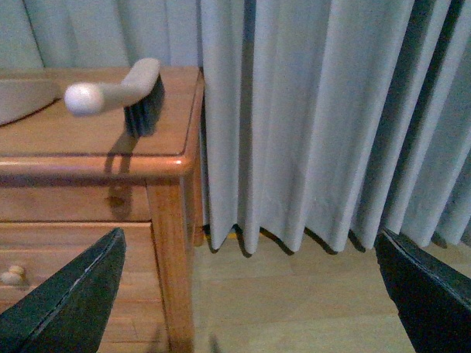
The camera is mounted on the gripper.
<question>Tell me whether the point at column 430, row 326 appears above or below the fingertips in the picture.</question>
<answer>below</answer>
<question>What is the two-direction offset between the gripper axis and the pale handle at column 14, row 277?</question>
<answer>287 mm left; 257 mm down</answer>
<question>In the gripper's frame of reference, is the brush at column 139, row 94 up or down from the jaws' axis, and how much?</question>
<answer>22 mm down</answer>
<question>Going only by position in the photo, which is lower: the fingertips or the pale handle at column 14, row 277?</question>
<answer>the pale handle at column 14, row 277</answer>
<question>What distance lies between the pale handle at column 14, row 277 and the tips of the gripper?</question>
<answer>436 mm</answer>
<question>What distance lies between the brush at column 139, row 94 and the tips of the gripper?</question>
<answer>263 mm</answer>
